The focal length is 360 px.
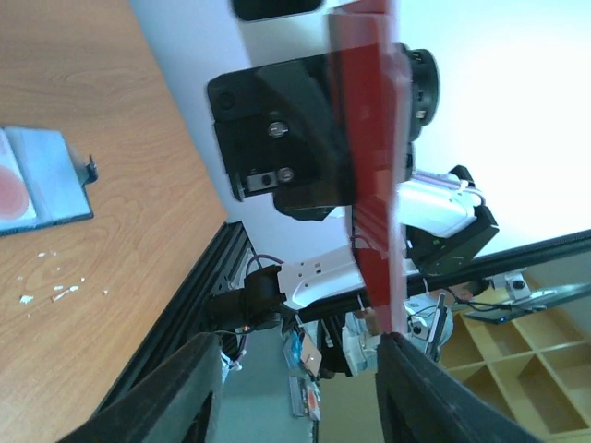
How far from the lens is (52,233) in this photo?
1.187 feet

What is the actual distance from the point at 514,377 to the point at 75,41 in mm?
4448

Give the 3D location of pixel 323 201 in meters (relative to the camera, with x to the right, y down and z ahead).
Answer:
(0.011, -0.008, 0.133)

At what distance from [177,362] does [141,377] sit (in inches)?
15.99

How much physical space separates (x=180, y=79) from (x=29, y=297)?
1.927 feet

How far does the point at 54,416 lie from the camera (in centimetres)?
30.7

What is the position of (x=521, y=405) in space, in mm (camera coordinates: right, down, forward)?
(2150, 1721, 3359)

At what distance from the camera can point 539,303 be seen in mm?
748

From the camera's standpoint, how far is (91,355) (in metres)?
0.361

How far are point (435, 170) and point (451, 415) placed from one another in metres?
0.794

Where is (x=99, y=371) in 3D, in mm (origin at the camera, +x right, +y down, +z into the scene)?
(-197, 152, 364)

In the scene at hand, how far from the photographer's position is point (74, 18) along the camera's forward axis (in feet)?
1.653

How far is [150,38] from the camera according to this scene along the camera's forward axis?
29.38 inches

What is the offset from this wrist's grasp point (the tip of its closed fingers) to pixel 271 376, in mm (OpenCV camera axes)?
(-48, 296, 681)

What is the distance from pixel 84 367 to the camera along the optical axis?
349mm

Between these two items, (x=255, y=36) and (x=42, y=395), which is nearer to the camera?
(x=255, y=36)

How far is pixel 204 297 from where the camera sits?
605 mm

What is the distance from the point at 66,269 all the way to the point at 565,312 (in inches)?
187.83

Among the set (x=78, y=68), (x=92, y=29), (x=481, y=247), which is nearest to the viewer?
(x=481, y=247)

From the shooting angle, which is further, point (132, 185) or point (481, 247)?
point (132, 185)

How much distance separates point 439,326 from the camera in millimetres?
859

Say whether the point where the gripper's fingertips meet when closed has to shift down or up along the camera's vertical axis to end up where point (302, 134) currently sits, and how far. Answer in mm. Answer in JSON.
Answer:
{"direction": "up", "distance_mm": 66}

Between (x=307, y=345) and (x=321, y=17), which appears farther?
(x=307, y=345)

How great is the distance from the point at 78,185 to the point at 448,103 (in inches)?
26.51

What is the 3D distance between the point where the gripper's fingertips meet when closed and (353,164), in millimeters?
55

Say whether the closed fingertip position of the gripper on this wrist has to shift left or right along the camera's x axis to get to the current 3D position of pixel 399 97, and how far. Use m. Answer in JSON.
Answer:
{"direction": "right", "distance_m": 0.018}

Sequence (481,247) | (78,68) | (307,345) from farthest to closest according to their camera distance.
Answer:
(307,345) > (78,68) > (481,247)
